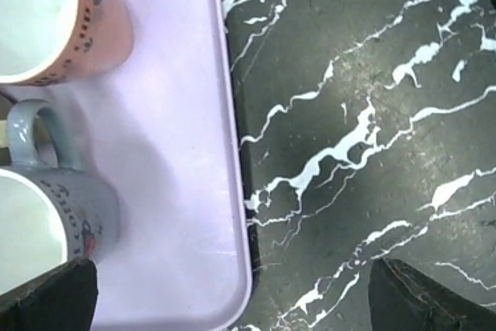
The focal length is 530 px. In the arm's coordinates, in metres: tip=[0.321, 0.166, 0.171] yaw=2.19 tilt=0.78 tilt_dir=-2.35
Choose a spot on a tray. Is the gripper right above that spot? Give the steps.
Tray: pixel (150, 122)
Spot straight below the gripper: (283, 206)
Gap right in the image ≈ -0.077 m
Gap up in the image ≈ 0.047 m
Image right, in the arm's axes = (cos(yaw), sin(yaw)) = (cos(2.19), sin(2.19)) = (-0.580, 0.814)
Image up, in the arm's axes = (-sin(yaw), cos(yaw)) = (-0.814, -0.580)
Move = gap right × image right + gap up × image up = -0.077 × (-0.580, 0.814) + 0.047 × (-0.814, -0.580) = (0.006, -0.090) m
Target = tip + move = (0.321, 0.166) + (0.006, -0.090) = (0.327, 0.076) m
Distance to move = √(0.006² + (-0.090)²) = 0.090 m
Lined up (within 0.02 m)? 0.090 ≥ 0.02, so no
